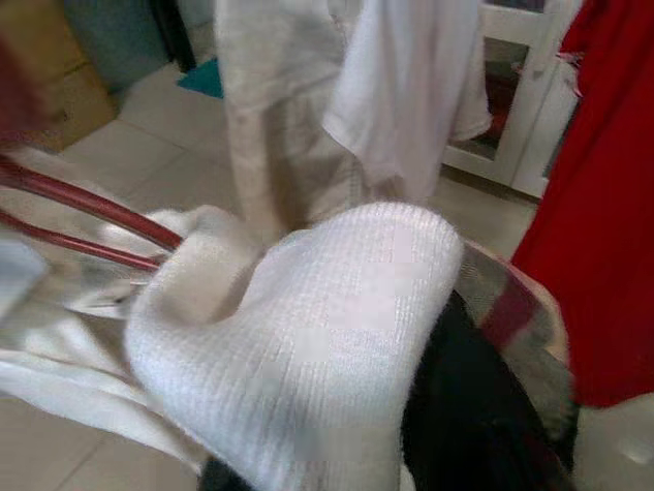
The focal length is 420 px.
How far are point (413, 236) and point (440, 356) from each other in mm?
19

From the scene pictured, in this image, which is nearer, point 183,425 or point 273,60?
point 183,425

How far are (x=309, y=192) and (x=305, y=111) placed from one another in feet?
0.366

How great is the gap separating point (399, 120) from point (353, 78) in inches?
3.33

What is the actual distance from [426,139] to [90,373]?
471 millimetres

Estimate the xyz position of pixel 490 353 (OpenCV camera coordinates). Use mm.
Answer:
(26, 17, 65)

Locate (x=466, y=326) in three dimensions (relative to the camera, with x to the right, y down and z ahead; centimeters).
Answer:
(2.3, 1.3, 6.9)

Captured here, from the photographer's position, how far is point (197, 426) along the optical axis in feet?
0.179

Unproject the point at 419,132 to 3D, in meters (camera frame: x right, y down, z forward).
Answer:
(0.109, -0.133, 0.488)

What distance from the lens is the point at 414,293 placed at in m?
0.062

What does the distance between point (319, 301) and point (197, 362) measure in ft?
0.061

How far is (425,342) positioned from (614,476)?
0.987m

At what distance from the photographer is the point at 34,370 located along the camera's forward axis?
0.151 m

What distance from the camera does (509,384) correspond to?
0.201 feet

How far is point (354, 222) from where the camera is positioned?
0.230ft

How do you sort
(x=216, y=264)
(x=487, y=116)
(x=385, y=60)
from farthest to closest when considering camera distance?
(x=487, y=116), (x=385, y=60), (x=216, y=264)

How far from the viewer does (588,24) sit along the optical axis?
1.561ft

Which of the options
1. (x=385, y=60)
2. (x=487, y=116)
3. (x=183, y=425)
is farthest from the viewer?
(x=487, y=116)

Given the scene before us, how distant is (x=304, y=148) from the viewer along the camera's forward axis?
502 millimetres

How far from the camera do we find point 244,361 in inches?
2.21

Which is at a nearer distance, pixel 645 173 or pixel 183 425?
pixel 183 425

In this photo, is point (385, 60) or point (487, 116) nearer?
point (385, 60)

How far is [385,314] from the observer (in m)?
0.060
